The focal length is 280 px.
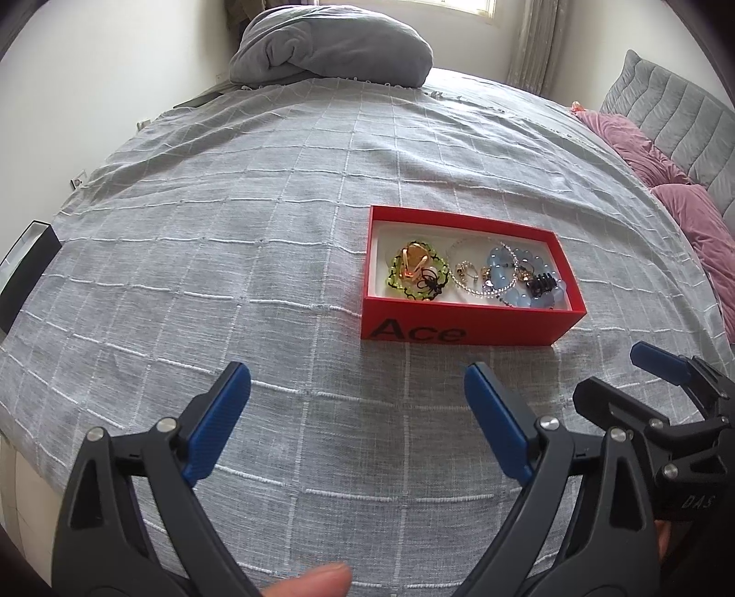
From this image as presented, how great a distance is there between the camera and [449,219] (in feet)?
0.743

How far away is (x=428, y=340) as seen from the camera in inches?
8.28

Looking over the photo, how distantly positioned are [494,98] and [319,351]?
108.0 centimetres

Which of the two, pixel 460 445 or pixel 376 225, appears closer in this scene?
pixel 460 445

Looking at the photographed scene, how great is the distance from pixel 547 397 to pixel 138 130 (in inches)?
69.84

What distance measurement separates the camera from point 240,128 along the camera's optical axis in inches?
17.04

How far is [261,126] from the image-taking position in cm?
44.5

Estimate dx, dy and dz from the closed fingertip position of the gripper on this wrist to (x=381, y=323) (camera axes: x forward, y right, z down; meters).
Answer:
(0.064, 0.018, -0.011)

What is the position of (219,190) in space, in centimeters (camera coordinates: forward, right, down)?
(32.8, -18.0, -13.0)

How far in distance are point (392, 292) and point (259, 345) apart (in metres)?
0.109

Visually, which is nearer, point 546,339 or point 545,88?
point 546,339

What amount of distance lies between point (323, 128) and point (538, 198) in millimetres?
372

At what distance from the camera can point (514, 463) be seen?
0.204ft

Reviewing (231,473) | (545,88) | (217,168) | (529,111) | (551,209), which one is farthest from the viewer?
(545,88)

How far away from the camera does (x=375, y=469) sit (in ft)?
0.523

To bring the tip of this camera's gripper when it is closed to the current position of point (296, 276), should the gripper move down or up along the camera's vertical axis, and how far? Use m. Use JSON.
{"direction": "up", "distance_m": 0.046}

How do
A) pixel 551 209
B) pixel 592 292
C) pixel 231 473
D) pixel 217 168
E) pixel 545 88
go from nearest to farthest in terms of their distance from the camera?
pixel 231 473
pixel 592 292
pixel 551 209
pixel 217 168
pixel 545 88

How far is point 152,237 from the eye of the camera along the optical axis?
276 mm

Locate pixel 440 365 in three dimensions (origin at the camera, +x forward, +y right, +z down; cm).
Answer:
(20.5, 6.6, 5.8)

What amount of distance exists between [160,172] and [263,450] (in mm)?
459

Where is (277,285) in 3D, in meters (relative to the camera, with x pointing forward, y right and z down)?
(0.242, -0.069, -0.003)

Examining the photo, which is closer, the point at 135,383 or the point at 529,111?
the point at 135,383

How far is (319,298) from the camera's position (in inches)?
9.26

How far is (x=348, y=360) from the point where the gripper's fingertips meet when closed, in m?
0.076

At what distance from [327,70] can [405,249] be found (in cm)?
71.2

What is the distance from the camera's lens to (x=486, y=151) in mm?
424

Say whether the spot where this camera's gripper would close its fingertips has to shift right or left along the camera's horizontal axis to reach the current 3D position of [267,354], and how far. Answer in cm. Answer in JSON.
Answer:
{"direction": "left", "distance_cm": 6.7}
